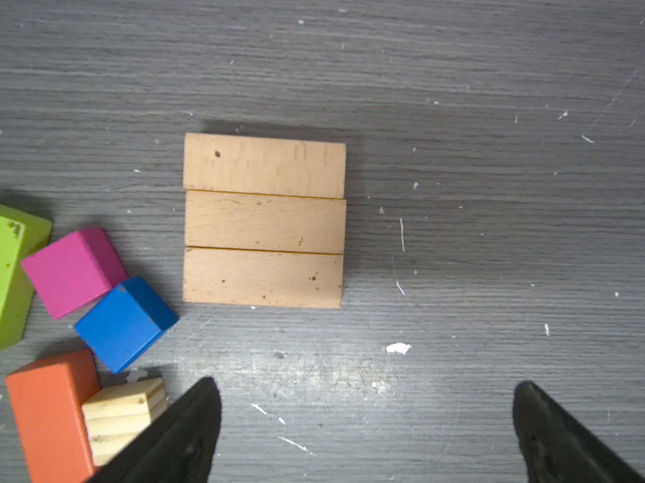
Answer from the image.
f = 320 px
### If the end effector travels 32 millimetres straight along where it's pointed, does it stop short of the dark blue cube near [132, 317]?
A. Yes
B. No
A

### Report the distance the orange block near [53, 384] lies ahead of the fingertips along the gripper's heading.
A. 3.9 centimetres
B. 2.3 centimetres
A

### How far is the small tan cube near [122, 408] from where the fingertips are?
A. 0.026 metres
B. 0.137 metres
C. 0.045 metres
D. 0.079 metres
B

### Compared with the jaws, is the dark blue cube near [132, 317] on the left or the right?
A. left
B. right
A

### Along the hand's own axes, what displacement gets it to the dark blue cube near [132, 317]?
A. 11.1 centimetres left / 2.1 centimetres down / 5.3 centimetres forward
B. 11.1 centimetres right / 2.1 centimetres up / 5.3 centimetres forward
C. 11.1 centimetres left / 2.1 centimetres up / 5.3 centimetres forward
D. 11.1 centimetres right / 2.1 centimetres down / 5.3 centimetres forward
A

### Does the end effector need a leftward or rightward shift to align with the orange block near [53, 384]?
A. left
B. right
A

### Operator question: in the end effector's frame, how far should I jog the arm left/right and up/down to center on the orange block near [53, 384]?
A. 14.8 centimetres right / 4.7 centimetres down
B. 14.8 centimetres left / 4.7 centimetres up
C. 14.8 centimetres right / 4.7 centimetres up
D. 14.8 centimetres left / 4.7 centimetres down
D

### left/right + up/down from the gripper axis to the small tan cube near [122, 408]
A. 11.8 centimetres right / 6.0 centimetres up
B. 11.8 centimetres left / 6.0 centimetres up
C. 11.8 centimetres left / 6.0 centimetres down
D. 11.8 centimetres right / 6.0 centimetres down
C

